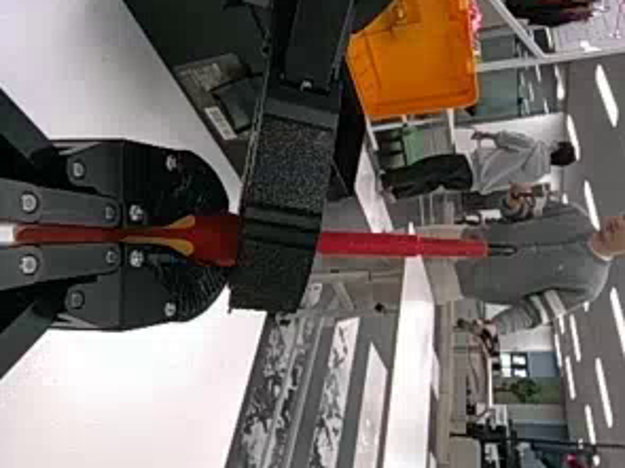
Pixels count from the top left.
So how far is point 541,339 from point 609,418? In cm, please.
487.4
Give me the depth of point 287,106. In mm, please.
199
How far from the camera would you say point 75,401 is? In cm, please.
40.1
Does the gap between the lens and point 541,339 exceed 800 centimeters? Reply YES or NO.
YES
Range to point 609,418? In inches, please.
280.7
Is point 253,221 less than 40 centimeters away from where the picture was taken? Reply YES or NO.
YES
